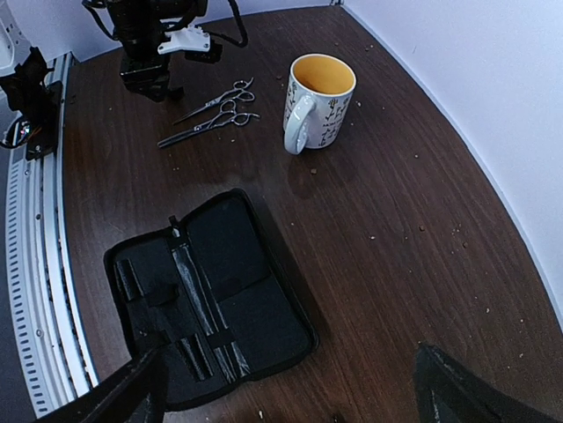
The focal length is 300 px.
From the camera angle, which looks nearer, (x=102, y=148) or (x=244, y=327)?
(x=244, y=327)

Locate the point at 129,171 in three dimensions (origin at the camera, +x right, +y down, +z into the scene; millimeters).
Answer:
(-236, -58, 407)

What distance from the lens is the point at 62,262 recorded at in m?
0.339

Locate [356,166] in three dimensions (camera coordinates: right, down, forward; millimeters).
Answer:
(109, -67, 449)

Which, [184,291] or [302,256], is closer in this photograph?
[184,291]

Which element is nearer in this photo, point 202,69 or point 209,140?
point 209,140

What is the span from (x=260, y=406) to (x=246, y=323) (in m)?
0.105

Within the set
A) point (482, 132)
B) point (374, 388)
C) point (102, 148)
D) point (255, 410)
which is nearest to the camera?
point (255, 410)

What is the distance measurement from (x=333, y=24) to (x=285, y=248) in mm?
564

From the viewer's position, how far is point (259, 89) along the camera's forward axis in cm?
49.7

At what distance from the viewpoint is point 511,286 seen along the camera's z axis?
38.9cm

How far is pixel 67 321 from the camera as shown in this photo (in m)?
0.307

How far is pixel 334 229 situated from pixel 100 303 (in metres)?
0.331

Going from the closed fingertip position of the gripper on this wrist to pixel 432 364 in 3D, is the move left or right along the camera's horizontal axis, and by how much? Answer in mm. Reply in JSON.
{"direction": "right", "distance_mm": 46}

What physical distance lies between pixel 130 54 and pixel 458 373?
433 millimetres

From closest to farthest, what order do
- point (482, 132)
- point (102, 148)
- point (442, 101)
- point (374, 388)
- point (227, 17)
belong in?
point (374, 388)
point (102, 148)
point (482, 132)
point (442, 101)
point (227, 17)

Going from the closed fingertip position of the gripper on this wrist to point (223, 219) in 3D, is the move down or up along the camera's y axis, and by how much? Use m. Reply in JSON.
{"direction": "up", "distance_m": 0.042}

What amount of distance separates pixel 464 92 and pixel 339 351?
51.8cm

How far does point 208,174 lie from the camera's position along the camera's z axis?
417mm

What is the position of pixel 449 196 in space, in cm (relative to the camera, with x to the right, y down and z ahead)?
(27.1, -2.3, 44.6)

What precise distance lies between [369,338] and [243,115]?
0.381 metres

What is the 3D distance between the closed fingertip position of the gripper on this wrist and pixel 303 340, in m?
0.231

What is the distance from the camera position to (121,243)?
34.0 cm

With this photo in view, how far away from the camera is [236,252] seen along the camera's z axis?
0.345 meters

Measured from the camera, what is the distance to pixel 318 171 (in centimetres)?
43.7

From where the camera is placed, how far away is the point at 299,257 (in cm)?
38.1

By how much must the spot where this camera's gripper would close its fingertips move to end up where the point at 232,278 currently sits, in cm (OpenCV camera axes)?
(-6.4, 2.6, 24.7)
